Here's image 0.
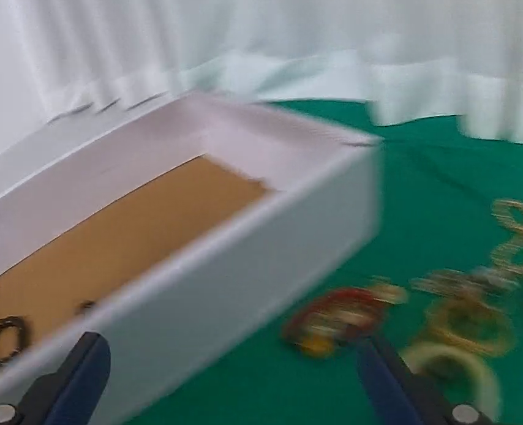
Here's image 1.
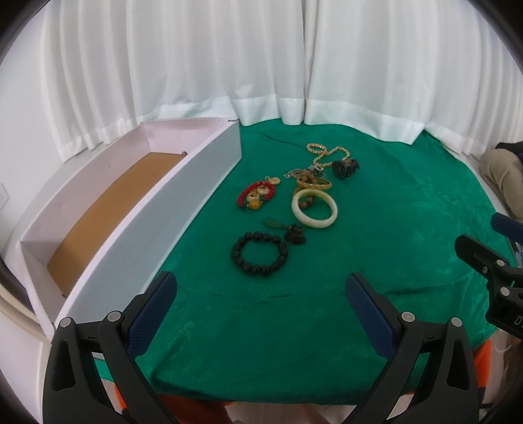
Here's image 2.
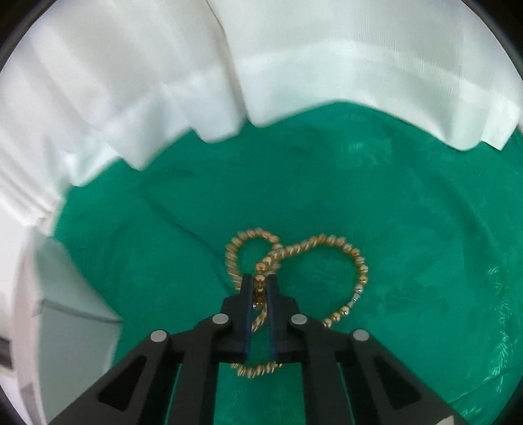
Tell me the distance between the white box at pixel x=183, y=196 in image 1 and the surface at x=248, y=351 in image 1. 23.3 cm
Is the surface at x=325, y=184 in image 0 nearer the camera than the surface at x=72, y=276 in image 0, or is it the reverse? The surface at x=325, y=184 in image 0
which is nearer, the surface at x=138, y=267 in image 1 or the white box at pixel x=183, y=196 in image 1 The surface at x=138, y=267 in image 1
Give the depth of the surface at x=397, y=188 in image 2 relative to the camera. 14.3 cm
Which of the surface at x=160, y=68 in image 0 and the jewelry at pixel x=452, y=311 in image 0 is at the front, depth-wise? The jewelry at pixel x=452, y=311 in image 0
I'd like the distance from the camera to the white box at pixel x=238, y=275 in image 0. 26.8 cm
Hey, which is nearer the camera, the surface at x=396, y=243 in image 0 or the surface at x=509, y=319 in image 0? The surface at x=509, y=319 in image 0
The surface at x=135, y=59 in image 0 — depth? 86.7 cm
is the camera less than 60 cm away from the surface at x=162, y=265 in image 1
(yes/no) Yes
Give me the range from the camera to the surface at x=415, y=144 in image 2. 15.0 cm
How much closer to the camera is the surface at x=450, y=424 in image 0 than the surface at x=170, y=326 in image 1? 13.5 cm
